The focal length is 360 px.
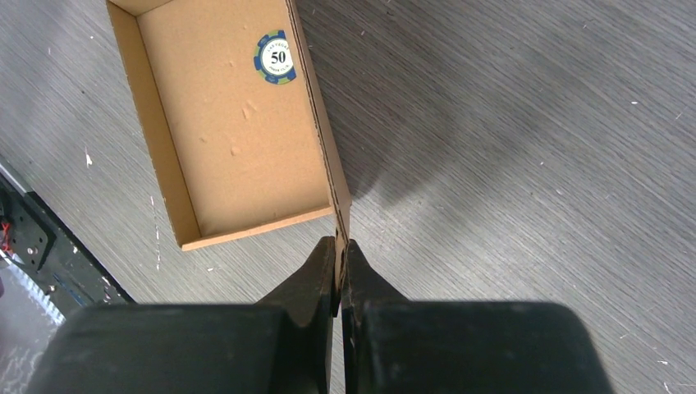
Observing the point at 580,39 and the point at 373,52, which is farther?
the point at 373,52

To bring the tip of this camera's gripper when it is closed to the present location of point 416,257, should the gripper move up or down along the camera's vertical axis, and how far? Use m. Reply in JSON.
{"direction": "down", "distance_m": 0.025}

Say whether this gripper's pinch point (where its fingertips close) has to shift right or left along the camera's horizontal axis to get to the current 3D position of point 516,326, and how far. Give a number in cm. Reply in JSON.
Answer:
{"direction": "right", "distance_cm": 1.9}

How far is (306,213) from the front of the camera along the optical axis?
25.8cm

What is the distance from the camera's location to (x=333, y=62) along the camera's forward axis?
0.874 feet

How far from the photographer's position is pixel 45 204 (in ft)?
1.43

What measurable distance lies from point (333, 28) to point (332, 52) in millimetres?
17

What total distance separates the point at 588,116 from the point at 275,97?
0.687 ft

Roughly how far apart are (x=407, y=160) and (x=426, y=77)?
59 mm

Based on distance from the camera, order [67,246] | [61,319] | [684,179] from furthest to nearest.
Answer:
[61,319] → [67,246] → [684,179]

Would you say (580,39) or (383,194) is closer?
(580,39)

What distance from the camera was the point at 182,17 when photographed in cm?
27.3

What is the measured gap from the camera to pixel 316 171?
265 mm

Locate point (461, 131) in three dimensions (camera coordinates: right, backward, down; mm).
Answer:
(81, -243, -48)

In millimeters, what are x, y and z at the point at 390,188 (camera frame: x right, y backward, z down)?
(35, -269, -10)

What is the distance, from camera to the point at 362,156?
273 mm

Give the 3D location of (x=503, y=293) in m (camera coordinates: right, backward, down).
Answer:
(0.115, -0.254, 0.066)

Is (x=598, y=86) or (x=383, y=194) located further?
(x=383, y=194)

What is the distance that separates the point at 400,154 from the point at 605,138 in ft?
0.41

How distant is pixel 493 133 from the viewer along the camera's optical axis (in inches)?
9.30

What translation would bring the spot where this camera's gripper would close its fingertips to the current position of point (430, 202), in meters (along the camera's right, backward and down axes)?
(0.067, -0.111, -0.017)

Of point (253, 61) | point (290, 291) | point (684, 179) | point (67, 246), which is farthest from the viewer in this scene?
point (67, 246)

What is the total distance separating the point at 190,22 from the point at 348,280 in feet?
0.88

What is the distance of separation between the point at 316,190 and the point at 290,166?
0.086 feet

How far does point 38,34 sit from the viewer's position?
0.38 meters

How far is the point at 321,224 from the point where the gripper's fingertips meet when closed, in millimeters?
148

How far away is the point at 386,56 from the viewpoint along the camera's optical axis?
25.2cm
